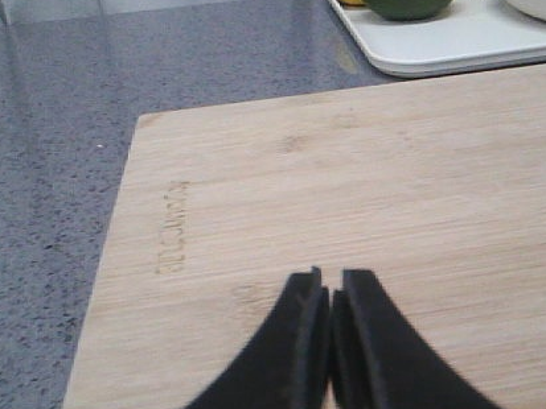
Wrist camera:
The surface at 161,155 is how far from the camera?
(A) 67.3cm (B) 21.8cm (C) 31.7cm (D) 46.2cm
C
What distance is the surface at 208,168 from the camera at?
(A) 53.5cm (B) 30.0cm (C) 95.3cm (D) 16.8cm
B
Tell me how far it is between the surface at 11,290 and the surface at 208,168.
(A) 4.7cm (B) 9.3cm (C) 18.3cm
B
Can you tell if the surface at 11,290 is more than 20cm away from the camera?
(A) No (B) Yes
B
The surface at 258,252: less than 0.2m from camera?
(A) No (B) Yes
A
